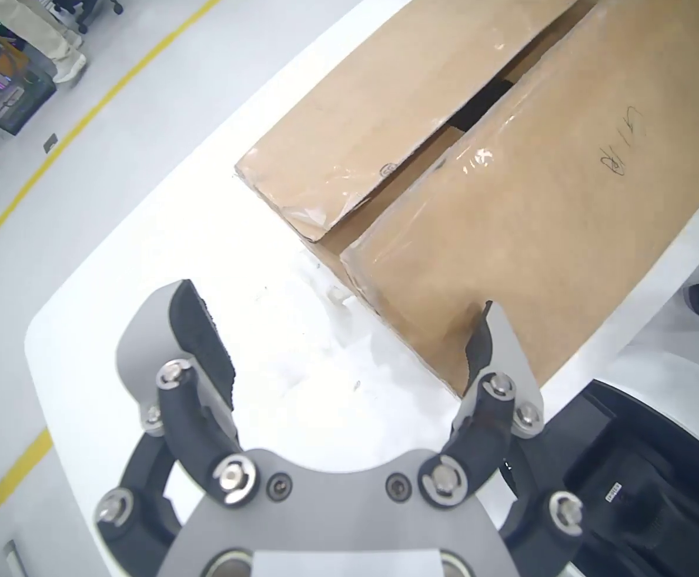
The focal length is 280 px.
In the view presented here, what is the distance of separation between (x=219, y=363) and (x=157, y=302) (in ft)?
0.10

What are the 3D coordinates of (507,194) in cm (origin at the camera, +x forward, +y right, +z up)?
(12.4, 7.0, 4.2)

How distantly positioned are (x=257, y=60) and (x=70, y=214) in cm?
122.3

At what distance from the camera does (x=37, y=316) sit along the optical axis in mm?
443

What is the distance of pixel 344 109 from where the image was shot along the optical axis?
0.20 m

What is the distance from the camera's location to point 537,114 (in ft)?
0.40

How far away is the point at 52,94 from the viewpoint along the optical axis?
5.387 feet

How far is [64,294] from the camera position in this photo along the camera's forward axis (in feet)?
1.44

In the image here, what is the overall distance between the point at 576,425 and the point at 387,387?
1.831 ft

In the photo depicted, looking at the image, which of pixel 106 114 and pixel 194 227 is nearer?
pixel 194 227

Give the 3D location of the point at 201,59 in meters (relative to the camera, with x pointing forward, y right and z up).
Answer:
(1.374, -0.776, 1.200)

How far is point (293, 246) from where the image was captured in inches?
14.52

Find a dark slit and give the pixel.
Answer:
(476, 102)

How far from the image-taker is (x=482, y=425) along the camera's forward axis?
72mm

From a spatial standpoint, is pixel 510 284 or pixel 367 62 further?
pixel 367 62

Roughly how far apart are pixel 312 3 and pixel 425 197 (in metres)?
1.84

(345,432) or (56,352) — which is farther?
(56,352)

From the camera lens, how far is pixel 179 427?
6.6 cm
